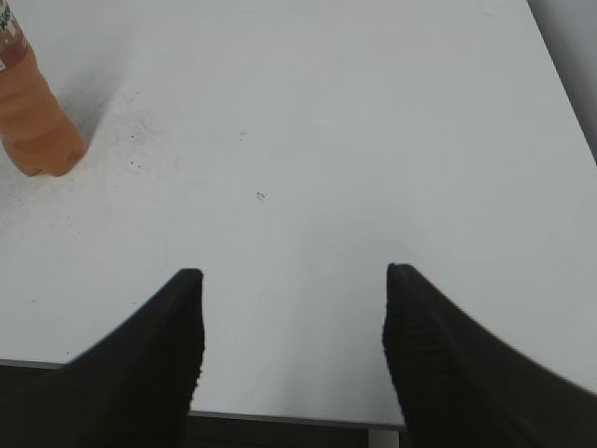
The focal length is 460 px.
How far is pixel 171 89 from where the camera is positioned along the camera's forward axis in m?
0.508

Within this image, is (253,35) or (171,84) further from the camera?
(253,35)

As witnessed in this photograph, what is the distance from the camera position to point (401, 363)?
0.347 ft

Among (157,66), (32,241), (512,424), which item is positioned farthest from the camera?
(157,66)

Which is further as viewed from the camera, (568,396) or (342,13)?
(342,13)

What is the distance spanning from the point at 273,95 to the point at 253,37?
0.110 meters

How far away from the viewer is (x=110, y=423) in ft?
0.205

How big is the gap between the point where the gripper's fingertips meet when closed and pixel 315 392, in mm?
223

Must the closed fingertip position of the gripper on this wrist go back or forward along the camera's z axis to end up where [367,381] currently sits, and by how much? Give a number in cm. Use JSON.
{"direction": "forward", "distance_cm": 20.1}

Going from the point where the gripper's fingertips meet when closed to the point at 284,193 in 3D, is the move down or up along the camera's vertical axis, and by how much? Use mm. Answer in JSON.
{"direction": "up", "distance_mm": 38}

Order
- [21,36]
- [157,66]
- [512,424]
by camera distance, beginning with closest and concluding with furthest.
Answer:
[512,424]
[21,36]
[157,66]

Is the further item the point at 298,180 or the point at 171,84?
the point at 171,84

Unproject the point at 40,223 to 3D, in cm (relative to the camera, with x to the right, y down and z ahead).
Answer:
(-22.6, 1.5, 40.1)

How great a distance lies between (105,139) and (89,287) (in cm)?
16.6

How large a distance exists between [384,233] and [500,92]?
0.232 m

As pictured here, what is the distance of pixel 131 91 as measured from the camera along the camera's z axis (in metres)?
0.505

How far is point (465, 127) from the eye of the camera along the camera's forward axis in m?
0.470

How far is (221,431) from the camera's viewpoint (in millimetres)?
320

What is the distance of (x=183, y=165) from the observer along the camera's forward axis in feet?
1.447

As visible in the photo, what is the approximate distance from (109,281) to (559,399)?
359 mm

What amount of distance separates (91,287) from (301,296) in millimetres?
167

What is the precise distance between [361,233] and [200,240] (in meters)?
0.139

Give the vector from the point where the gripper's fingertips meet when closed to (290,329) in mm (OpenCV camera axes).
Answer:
(-6, 66, 224)

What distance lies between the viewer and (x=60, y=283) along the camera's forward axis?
36.7cm

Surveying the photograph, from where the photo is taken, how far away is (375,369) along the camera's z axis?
1.073 feet

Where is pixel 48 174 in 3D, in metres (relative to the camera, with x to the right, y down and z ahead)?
(-0.237, -0.031, 0.433)

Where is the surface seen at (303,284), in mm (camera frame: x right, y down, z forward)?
(2, 62, 367)
